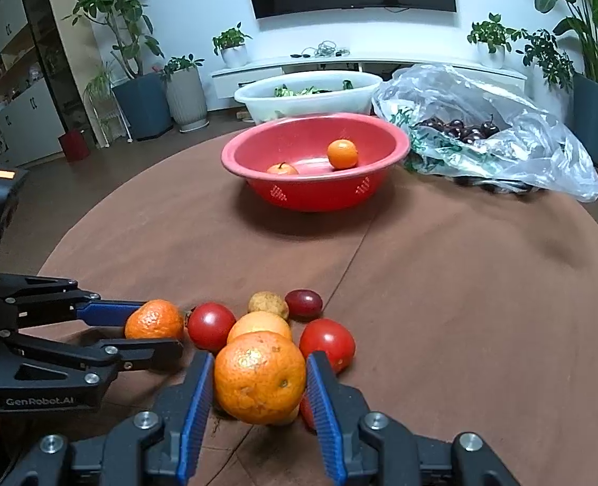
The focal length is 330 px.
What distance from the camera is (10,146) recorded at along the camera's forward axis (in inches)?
116.34

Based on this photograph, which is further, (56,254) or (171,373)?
(56,254)

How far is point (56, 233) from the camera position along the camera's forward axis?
1.45 m

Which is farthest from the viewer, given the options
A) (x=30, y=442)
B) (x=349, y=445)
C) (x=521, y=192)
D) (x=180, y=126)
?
(x=180, y=126)

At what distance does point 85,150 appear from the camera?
2.56 meters

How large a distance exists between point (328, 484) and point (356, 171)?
0.22 m

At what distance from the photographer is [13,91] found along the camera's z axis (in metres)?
2.44

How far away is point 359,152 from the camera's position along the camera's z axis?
384 millimetres

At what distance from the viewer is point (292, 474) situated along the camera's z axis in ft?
0.44

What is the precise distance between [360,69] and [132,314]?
1.96 metres

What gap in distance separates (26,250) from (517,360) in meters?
2.11

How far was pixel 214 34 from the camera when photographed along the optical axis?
1989 millimetres

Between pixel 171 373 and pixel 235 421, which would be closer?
pixel 235 421

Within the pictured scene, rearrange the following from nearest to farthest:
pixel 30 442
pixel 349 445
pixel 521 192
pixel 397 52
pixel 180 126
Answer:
pixel 349 445 → pixel 30 442 → pixel 521 192 → pixel 397 52 → pixel 180 126

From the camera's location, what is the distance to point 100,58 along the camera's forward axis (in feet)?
7.62

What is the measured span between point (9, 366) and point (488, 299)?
0.966 feet

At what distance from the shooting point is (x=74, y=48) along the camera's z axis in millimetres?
2069

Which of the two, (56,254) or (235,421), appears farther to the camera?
(56,254)

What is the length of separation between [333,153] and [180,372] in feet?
0.95

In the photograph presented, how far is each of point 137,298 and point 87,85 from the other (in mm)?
3017

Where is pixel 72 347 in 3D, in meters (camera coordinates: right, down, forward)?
(-0.115, 0.051, 0.129)

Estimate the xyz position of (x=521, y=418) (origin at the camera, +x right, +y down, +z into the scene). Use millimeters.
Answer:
(135, 95, 135)

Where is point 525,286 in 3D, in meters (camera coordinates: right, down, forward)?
(0.185, 0.028, 0.213)
